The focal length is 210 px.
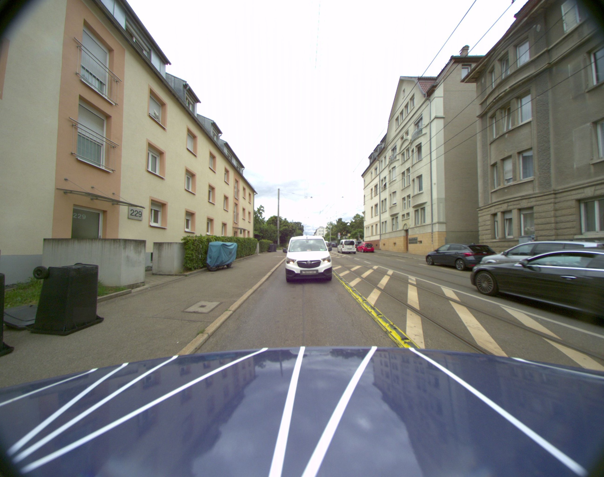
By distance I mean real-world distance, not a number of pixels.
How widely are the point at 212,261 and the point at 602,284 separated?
1087cm

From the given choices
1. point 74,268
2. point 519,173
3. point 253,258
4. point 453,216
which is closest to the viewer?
point 74,268

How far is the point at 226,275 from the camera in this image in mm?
9563

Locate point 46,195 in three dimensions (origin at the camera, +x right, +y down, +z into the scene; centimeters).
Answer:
(-731, -130, 603)

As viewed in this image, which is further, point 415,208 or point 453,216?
point 415,208

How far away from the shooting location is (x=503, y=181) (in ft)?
42.4

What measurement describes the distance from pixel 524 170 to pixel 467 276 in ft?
24.9

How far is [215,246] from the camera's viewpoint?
976cm

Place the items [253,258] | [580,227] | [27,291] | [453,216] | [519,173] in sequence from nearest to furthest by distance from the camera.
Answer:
1. [27,291]
2. [580,227]
3. [519,173]
4. [253,258]
5. [453,216]

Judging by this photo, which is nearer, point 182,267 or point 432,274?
point 182,267

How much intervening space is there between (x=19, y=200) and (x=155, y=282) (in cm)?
384

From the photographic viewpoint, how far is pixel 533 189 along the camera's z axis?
11297mm

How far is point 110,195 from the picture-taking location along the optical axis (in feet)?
26.4

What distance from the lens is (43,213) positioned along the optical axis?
235 inches

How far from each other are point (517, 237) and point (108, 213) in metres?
19.8

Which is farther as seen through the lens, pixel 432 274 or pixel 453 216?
pixel 453 216

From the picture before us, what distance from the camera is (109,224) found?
8.01 metres

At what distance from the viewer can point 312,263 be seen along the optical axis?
296 inches

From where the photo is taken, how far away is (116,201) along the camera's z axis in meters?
8.29

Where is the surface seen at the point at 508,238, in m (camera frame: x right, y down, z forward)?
(12.44, -0.16, 12.84)

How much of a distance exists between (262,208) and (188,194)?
1112 inches

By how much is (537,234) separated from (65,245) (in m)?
19.2

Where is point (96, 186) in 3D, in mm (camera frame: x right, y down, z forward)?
(-7294, -1925, 7488)
